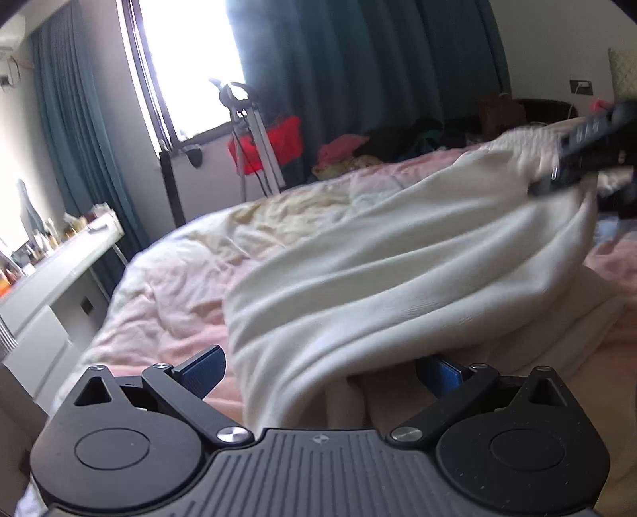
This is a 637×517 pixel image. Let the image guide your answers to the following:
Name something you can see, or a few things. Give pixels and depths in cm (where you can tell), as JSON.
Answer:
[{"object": "cream-white garment", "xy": [379, 271]}, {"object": "tripod", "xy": [264, 150], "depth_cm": 108.9}, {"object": "white desk", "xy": [60, 274]}]

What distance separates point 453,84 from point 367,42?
612 mm

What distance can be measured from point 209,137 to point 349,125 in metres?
0.829

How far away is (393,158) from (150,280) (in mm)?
1157

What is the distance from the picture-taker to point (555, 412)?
0.056m

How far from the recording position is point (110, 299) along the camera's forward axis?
5.336ft

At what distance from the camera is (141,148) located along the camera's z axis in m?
1.466

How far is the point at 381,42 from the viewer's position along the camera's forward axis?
51.31 inches

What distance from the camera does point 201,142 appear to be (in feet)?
5.093

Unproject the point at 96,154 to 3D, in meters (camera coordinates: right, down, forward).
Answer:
(-1.384, -0.746, 1.308)

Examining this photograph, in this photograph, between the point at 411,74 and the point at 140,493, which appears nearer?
the point at 140,493

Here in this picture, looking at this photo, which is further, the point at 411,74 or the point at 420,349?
the point at 411,74

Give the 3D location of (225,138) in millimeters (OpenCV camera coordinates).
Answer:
(-562, -798, 1519)

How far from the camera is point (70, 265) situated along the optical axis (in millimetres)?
975

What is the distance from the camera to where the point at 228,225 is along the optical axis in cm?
54.4

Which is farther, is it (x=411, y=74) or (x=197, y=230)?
(x=411, y=74)

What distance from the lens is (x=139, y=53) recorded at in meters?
1.199

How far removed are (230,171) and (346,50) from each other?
0.977 m
